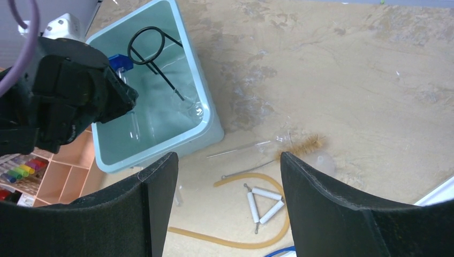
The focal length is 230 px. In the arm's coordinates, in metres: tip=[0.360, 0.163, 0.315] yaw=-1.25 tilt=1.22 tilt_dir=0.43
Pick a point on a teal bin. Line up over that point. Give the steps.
Teal bin: pixel (155, 130)
Going straight down, the gripper lands at: (279, 188)
Gap right in the image ≈ -0.273 m
Gap up in the image ≈ 0.136 m
Image right, in the arm's axes = (cos(yaw), sin(yaw)) = (cos(-1.25), sin(-1.25)) = (0.315, -0.949)
Image up, in the arm's axes = (-sin(yaw), cos(yaw)) = (0.949, 0.315)
Move = gap right × image right + gap up × image up = -0.273 × (0.315, -0.949) + 0.136 × (0.949, 0.315) = (0.043, 0.302) m
Target = tip + move = (0.360, 0.163) + (0.043, 0.302) = (0.403, 0.465) m
Length of the move = √(0.043² + 0.302²) = 0.305 m
Already lined up (within 0.02 m)? 0.305 ≥ 0.02, so no
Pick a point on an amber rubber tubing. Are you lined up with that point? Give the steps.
Amber rubber tubing: pixel (243, 246)
Going straight down, the gripper lands at: (279, 188)
Gap right in the image ≈ -0.071 m
Gap up in the image ≈ -0.100 m
Image right, in the arm's axes = (cos(yaw), sin(yaw)) = (cos(-1.25), sin(-1.25)) = (0.315, -0.949)
Image up, in the arm's axes = (-sin(yaw), cos(yaw)) = (0.949, 0.315)
Move = gap right × image right + gap up × image up = -0.071 × (0.315, -0.949) + (-0.100) × (0.949, 0.315) = (-0.117, 0.036) m
Target = tip + move = (0.360, 0.163) + (-0.117, 0.036) = (0.243, 0.199) m
Length of the move = √((-0.117)² + 0.036²) = 0.122 m
Lined up (within 0.02 m)? 0.122 ≥ 0.02, so no
